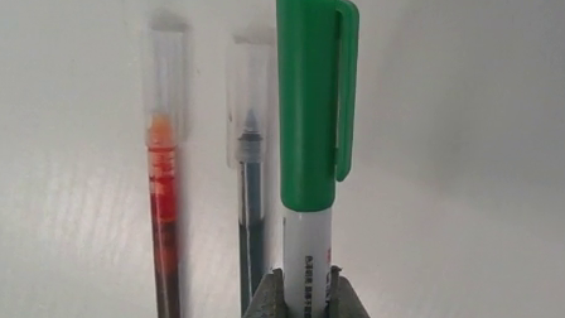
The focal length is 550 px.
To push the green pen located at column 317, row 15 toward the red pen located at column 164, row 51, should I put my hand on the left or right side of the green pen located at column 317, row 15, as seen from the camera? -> Right
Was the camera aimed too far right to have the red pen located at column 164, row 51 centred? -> Yes
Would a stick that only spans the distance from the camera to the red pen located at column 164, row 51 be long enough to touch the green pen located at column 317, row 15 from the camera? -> Yes
